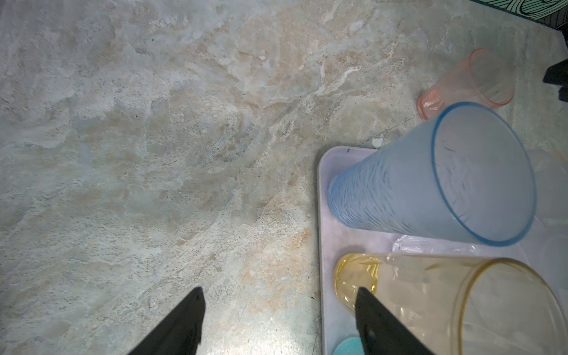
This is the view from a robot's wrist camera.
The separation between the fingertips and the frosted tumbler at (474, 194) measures 16.4 centimetres.
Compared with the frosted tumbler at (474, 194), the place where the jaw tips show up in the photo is lower.
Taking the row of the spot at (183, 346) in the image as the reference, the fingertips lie above it.
